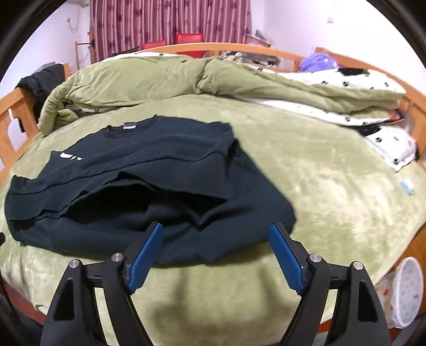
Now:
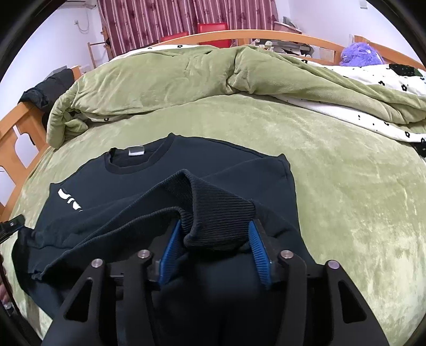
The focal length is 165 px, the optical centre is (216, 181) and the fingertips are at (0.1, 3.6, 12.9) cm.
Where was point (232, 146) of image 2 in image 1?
[196, 121]
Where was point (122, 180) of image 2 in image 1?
[118, 141]
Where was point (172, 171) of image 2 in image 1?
[156, 134]
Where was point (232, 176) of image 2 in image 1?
[195, 131]
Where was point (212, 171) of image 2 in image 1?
[183, 131]
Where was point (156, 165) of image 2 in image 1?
[144, 132]
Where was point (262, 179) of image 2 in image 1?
[213, 132]
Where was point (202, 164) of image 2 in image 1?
[177, 129]
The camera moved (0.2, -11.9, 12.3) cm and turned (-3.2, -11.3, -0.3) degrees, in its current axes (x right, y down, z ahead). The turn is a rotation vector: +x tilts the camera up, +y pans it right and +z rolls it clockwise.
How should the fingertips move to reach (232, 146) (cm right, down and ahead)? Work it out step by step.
Match in image 1: (196, 121)
Lens distortion: too large to triangulate
Estimated depth ≈ 27.5 cm
Right of the camera ≈ 2.7 cm
Down from the camera ≈ -6.0 cm
From the fingertips = (right, down, depth) − fingertips = (2.7, -6.0, 27.5) − (0.1, 3.6, 12.9) = (2.6, -9.6, 14.6) cm
Would the fingertips close on that exact spot? no
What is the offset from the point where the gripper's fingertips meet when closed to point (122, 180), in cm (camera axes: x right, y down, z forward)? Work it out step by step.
Match in image 1: (118, 141)
Lens distortion: too large to triangulate
Estimated depth ≈ 25.8 cm
Right of the camera ≈ -16.7 cm
Down from the camera ≈ -0.2 cm
From the fingertips = (right, down, depth) − fingertips = (-16.7, -0.2, 25.8) − (0.1, 3.6, 12.9) = (-16.8, -3.8, 12.9) cm
Would the fingertips close on that exact spot? no
